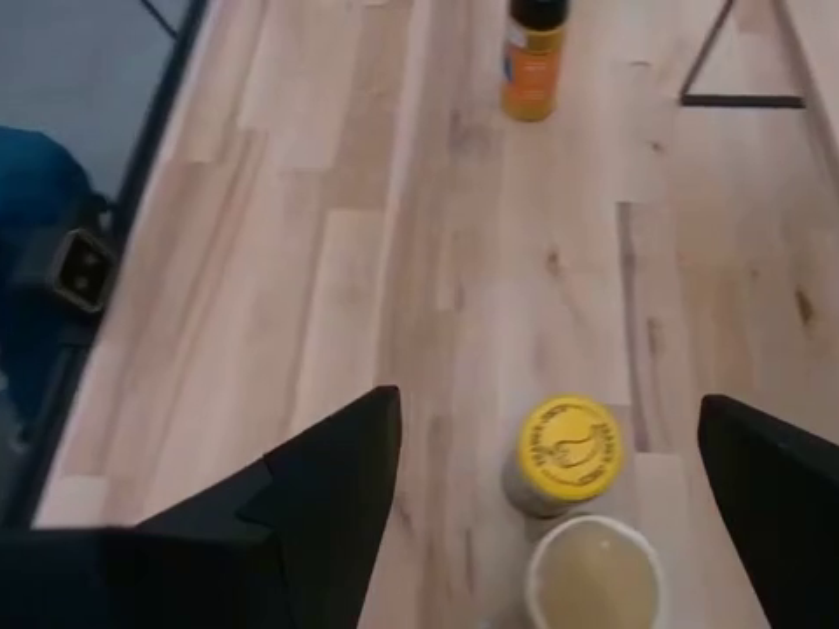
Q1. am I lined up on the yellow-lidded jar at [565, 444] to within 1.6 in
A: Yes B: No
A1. B: No

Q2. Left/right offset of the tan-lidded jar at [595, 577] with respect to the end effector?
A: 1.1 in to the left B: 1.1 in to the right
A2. B: 1.1 in to the right

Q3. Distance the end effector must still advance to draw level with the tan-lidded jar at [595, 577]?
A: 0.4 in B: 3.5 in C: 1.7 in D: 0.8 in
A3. B: 3.5 in

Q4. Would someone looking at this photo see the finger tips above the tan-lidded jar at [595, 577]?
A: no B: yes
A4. B: yes

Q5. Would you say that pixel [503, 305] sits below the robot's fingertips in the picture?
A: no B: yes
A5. A: no

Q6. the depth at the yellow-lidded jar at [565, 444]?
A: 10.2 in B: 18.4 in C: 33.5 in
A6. A: 10.2 in

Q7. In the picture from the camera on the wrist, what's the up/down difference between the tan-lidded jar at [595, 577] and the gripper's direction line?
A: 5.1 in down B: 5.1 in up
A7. A: 5.1 in down

